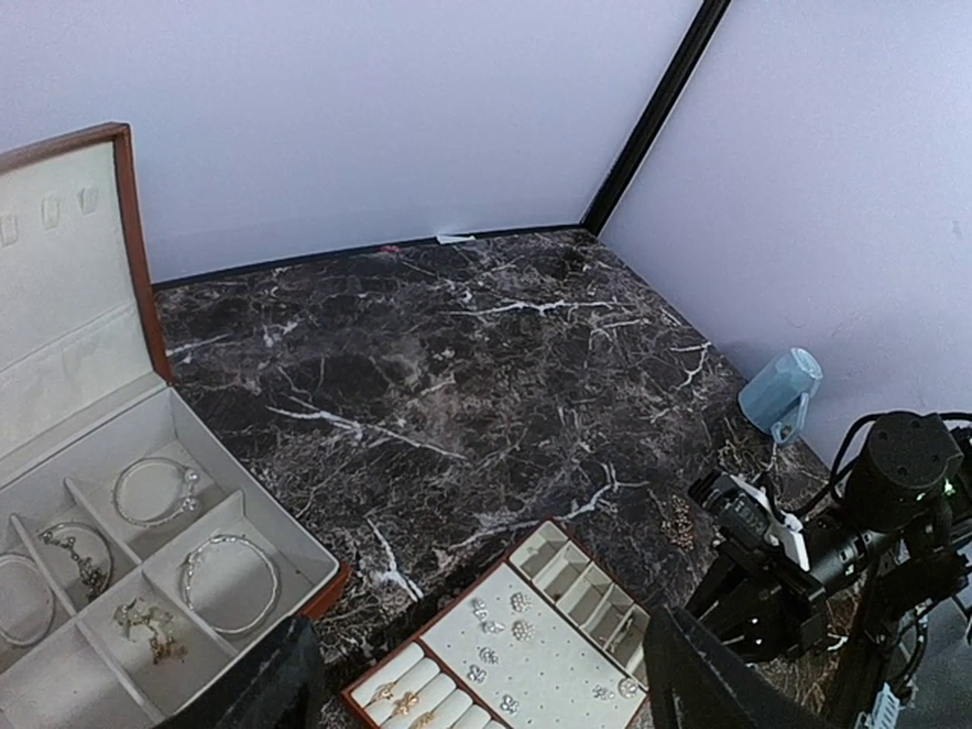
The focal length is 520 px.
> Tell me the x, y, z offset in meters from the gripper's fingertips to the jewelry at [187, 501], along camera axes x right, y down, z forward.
(-0.196, 0.037, 0.216)
